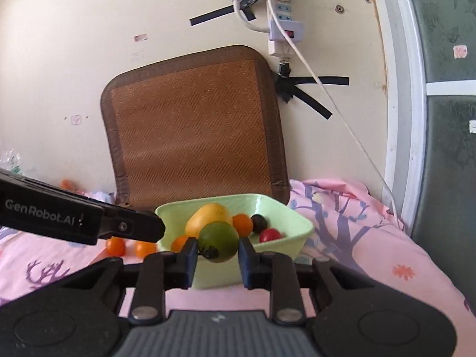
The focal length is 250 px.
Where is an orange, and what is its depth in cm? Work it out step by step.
Position in the image: (243, 223)
Opposite edges: (237, 214), (249, 234)
Span in pixels = √((249 − 237)² + (234 − 214)²) = 23 px
True span ≈ 3.2 cm
Depth = focal length × true span ÷ span in pixels = 250 × 3.2 ÷ 23 = 34.8 cm
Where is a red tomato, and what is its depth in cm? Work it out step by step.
Position in the image: (270, 234)
Opposite edges: (259, 236), (279, 232)
Span in pixels = √((279 − 259)² + (236 − 232)²) = 20 px
True span ≈ 2.6 cm
Depth = focal length × true span ÷ span in pixels = 250 × 2.6 ÷ 20 = 32.5 cm
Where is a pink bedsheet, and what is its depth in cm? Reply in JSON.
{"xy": [354, 232], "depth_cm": 31.6}
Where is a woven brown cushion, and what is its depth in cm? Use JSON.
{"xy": [193, 124], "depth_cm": 49.4}
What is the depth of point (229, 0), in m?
0.42
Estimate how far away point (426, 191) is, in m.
0.34
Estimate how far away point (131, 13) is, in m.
0.45
